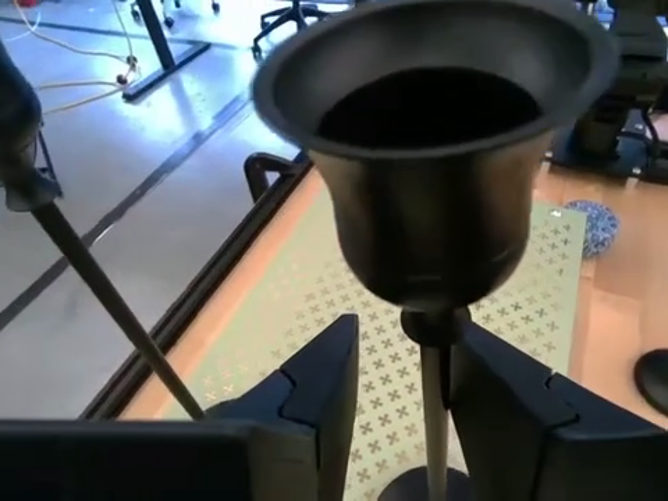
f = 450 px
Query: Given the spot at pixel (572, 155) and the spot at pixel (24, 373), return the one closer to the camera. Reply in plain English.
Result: The closer one is the spot at pixel (572, 155).
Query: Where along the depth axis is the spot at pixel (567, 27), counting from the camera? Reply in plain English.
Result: Roughly 0.2 feet.
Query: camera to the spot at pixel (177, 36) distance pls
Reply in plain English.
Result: Roughly 10.9 feet.
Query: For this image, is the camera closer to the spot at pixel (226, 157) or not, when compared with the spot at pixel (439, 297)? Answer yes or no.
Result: no
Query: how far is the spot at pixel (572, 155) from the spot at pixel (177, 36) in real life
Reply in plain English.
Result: It's about 11.1 feet.
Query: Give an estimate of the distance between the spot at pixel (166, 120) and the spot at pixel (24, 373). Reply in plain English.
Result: They're about 5.0 feet apart.
